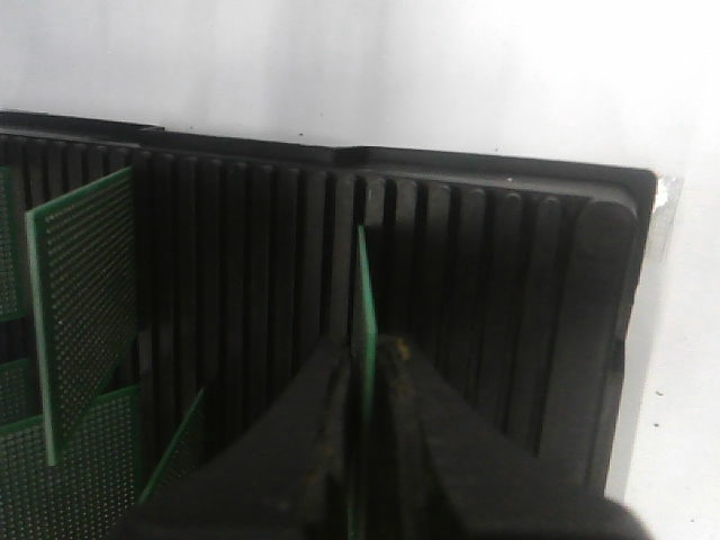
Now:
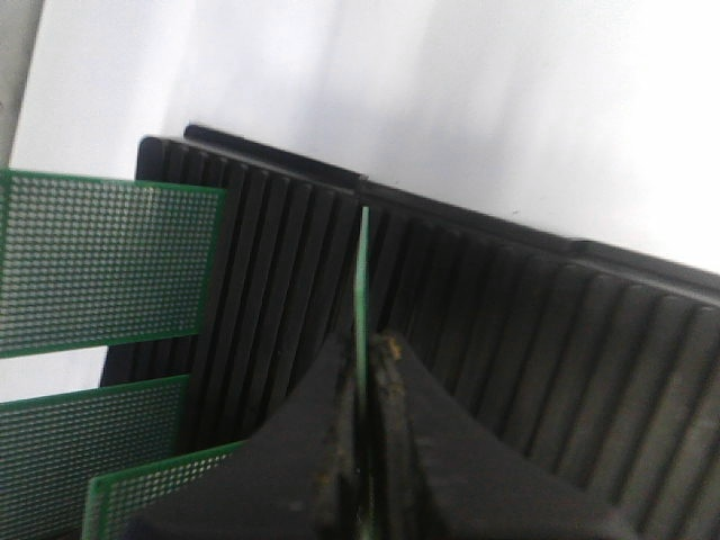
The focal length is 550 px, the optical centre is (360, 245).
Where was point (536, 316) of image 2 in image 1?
[299, 228]
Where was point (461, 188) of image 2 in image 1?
[249, 121]
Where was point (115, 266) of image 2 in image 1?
out of view
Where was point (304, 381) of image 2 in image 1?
on the gripper
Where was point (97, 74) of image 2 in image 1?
out of view
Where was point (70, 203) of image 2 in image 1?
out of view
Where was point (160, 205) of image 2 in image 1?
out of view
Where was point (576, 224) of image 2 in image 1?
[354, 134]
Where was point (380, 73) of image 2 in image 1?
[154, 21]
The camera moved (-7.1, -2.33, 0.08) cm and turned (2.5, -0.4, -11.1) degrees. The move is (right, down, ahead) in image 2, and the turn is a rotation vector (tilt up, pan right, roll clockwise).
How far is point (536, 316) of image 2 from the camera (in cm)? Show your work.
In image 1: (299, 228)
Lens distortion: small
With the camera's turn undone = (299, 228) rotated by (-2.5, 0.4, 11.1) degrees = (305, 241)
Disparity in x = 305 - 536 = -231 px
Pixels from centre = 305 - 360 = -55 px
Depth = (focal length * move right - pixels from centre * move ahead) / disparity = (550 * (-7.1) - (-55) * 0.08) / (-231) = (-3905 - (-4.4)) / (-231) = -3900.6 / (-231) = 16.9 cm
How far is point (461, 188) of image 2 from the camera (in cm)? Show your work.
In image 1: (249, 121)
Lens distortion: small
With the camera's turn undone = (249, 121) rotated by (-2.5, 0.4, 11.1) degrees = (277, 128)
Disparity in x = 277 - 461 = -184 px
Pixels from centre = 277 - 360 = -83 px
Depth = (focal length * move right - pixels from centre * move ahead) / disparity = (550 * (-7.1) - (-83) * 0.08) / (-184) = (-3905 - (-6.64)) / (-184) = -3898.36 / (-184) = 21.2 cm
